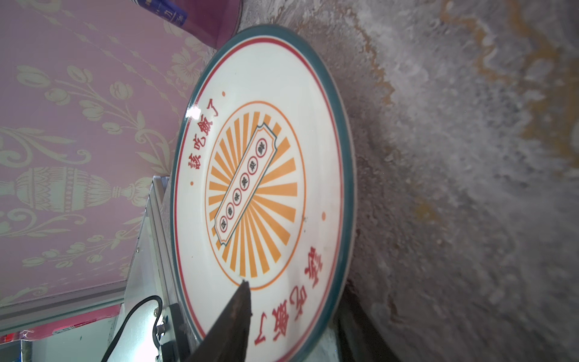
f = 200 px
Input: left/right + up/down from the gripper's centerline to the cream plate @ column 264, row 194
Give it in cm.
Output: 1.6 to the left / 1.8 up
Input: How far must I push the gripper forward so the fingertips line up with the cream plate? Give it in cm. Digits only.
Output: 5.3
